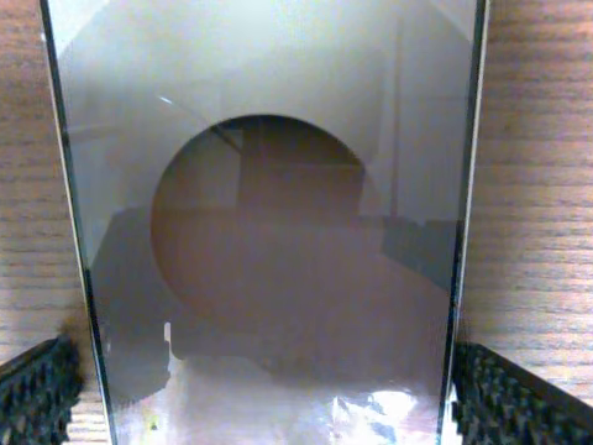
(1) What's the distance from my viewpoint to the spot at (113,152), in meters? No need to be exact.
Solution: 0.08 m
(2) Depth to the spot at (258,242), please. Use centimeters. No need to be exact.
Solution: 9 cm
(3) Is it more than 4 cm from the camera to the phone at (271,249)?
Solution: yes
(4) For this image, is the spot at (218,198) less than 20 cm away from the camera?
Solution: yes
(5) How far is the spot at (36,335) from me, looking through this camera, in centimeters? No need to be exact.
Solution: 9 cm
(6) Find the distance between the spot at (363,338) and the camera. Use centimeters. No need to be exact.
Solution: 9 cm
